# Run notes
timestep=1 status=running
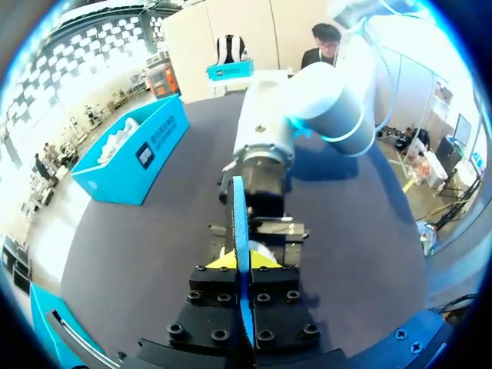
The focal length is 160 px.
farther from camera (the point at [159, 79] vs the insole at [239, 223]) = The point at [159, 79]
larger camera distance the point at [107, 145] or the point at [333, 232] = The point at [107, 145]
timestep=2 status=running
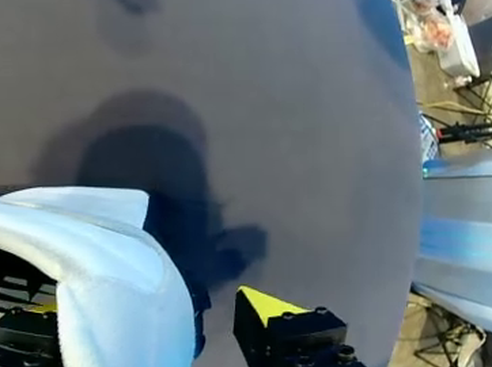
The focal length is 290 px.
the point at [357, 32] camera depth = 211 millimetres
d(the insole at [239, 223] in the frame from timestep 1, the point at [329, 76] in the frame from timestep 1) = 221 millimetres
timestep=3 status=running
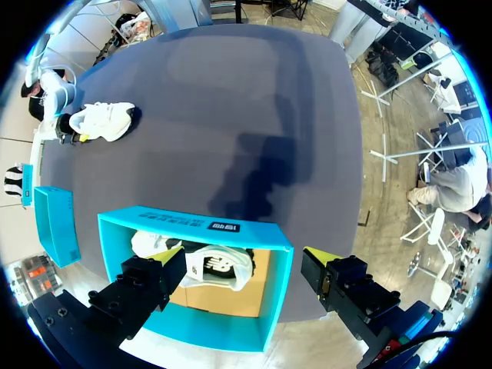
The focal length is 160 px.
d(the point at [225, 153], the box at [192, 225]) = 175 millimetres
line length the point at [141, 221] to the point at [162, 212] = 93 millimetres
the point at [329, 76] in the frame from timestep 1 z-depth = 162 millimetres
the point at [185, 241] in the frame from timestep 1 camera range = 272 millimetres
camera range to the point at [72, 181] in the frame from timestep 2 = 133 millimetres
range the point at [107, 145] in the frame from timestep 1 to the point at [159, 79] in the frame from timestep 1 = 3930 millimetres
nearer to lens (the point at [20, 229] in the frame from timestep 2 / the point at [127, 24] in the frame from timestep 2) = The point at [20, 229] in the frame from timestep 2
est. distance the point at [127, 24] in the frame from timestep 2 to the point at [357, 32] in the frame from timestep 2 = 186 millimetres
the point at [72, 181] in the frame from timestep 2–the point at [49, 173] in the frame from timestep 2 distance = 14 millimetres
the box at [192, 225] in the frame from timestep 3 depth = 277 millimetres
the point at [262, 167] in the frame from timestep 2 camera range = 172 millimetres
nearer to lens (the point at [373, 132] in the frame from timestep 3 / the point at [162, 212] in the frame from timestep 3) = The point at [162, 212] in the frame from timestep 3
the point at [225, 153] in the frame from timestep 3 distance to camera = 359 millimetres
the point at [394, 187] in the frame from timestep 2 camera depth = 217 millimetres
